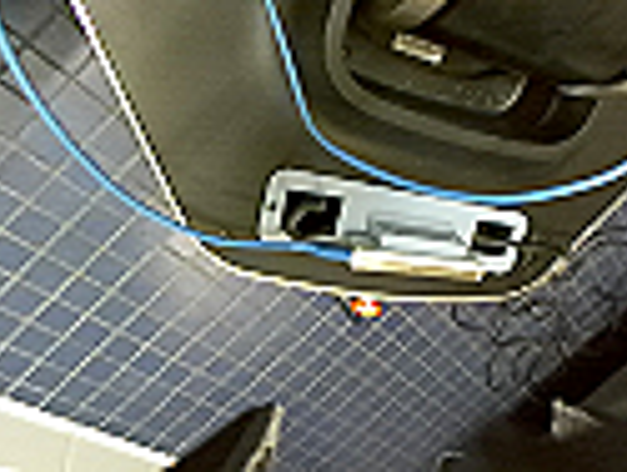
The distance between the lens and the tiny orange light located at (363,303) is 359 mm.
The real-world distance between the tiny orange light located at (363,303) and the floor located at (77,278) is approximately 457 mm.
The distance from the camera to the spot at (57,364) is 686 mm.
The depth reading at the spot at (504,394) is 1043 mm.
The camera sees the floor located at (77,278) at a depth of 634 mm.
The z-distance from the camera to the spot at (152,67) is 250 mm.
